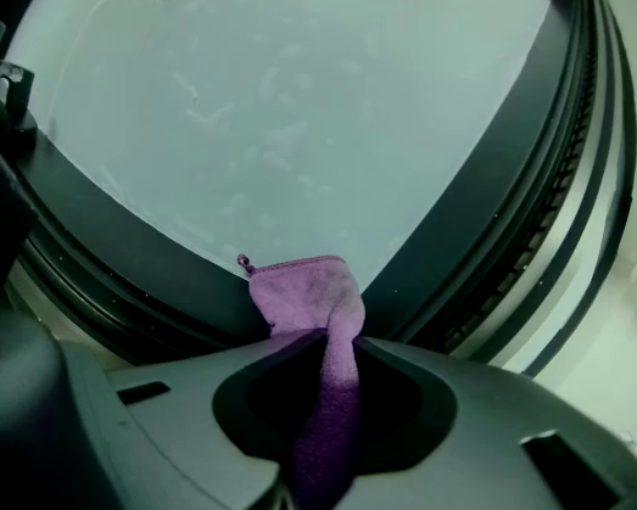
<question>Estimate the distance from the camera to the purple cloth.</question>
<answer>About 118 mm.</answer>
<question>Please give distance of the spot at <201, 206> from the spot at <294, 308>.</question>
<answer>About 92 mm.</answer>
<question>Measure how far the spot at <255, 102> and the spot at <214, 184> are from each other.</question>
<answer>About 56 mm.</answer>
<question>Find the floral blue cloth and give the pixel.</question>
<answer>I can't see the floral blue cloth here.</answer>
